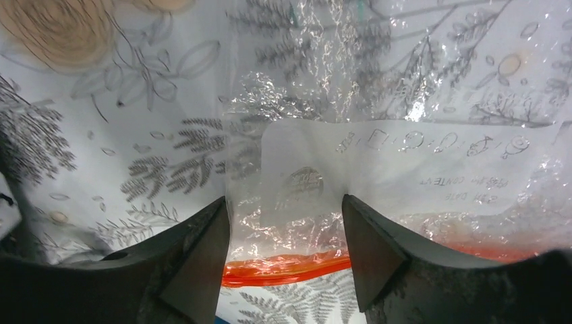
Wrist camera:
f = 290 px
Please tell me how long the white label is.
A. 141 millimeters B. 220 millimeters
A
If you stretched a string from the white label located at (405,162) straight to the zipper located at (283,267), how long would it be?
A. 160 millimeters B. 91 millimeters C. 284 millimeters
B
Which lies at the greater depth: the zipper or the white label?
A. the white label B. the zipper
B
